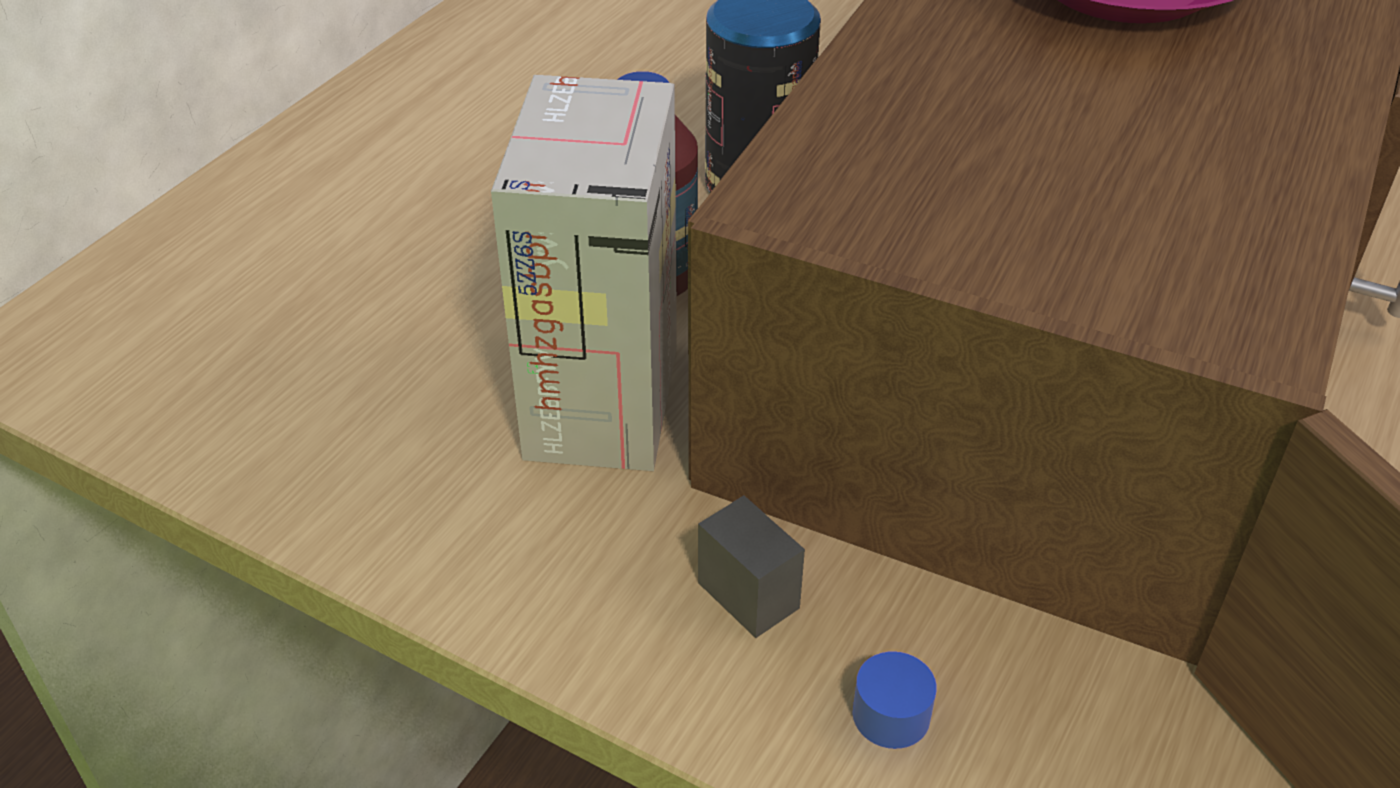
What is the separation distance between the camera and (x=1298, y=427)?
1.734 feet

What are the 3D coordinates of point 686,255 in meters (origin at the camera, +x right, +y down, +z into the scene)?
(-0.008, -0.079, 0.815)

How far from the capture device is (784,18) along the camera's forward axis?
2.682ft

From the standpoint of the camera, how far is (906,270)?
1.931 feet

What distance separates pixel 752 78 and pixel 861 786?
40.9 centimetres

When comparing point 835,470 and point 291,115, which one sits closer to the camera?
point 835,470

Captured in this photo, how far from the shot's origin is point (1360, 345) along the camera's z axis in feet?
2.625

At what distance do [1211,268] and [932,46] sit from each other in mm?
201

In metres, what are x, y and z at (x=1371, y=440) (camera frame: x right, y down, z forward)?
(0.350, 0.024, 0.746)

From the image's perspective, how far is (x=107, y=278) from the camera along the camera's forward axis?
2.750ft

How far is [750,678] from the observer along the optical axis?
0.637 meters

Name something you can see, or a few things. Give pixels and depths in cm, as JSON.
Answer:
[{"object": "box", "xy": [590, 268], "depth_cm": 64.0}]

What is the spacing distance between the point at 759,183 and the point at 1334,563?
0.917 ft

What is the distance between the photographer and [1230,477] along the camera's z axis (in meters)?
0.567

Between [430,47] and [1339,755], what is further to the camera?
[430,47]

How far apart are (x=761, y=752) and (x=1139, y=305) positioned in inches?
9.56

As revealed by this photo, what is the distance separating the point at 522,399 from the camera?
702 mm
